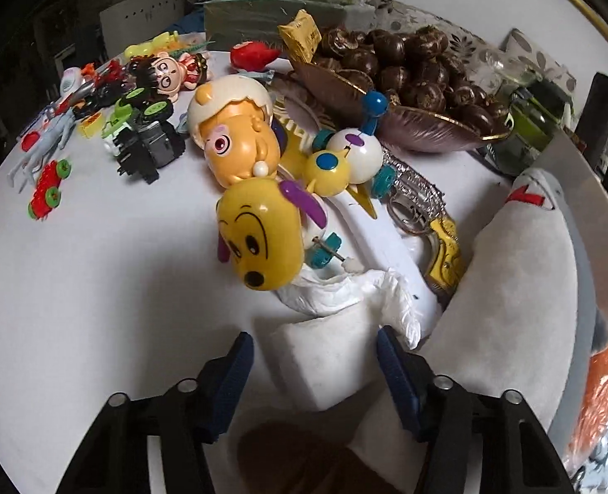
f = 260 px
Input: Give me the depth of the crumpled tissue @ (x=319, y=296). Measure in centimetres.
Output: 11cm.
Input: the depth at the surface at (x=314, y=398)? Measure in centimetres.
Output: About 10cm from the camera.
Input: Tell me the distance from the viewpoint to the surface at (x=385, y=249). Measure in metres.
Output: Roughly 0.14m.
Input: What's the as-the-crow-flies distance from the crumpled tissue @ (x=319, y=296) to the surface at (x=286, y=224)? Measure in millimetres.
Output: About 39mm.
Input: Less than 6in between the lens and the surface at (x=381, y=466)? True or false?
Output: True
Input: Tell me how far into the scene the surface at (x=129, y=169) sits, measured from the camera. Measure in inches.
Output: Depth: 6in.
